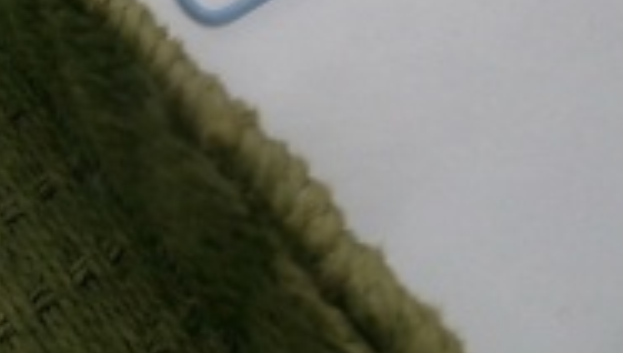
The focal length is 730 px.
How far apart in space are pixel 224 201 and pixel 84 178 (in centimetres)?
12.0

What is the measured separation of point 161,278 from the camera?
19.4cm

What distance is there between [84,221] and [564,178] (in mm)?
144

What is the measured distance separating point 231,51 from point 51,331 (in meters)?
0.10

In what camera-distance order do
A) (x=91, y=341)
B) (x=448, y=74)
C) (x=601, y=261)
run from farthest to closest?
(x=448, y=74) → (x=601, y=261) → (x=91, y=341)

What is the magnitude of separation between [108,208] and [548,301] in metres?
0.12

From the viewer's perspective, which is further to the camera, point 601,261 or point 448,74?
point 448,74

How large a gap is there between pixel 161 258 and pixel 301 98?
6.7 centimetres

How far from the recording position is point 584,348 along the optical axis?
0.674ft

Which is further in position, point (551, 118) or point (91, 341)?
point (551, 118)

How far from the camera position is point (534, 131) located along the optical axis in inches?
9.25

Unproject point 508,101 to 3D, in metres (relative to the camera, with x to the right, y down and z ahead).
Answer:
(0.063, -0.025, 0.239)

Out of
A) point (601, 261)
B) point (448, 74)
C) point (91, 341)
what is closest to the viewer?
point (91, 341)

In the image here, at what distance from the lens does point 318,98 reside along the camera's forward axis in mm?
228

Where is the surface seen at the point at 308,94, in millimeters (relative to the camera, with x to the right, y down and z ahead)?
(-2, -26, 228)

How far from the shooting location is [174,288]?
0.19 meters

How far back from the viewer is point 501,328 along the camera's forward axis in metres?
0.20

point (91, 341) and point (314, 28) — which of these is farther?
point (314, 28)

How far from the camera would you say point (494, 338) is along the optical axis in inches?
7.97

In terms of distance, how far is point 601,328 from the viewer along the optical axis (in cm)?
20.9

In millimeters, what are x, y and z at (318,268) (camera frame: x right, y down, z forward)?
(0, 10, 78)

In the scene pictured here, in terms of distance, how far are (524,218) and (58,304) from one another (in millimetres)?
134

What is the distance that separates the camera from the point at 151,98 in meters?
0.10
